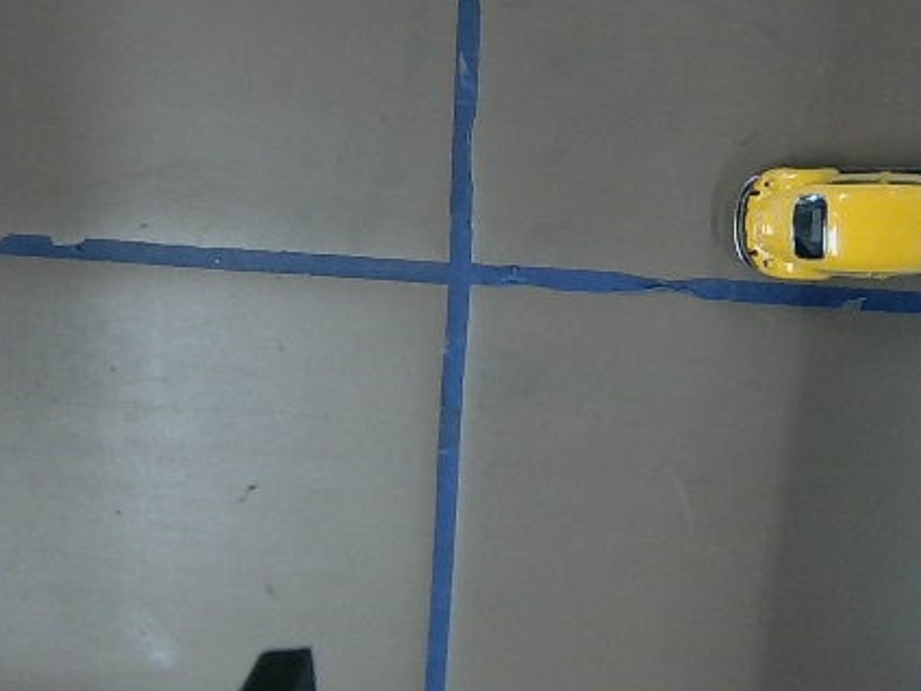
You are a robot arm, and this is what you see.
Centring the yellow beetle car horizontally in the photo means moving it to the left.
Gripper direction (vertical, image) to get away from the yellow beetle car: down.
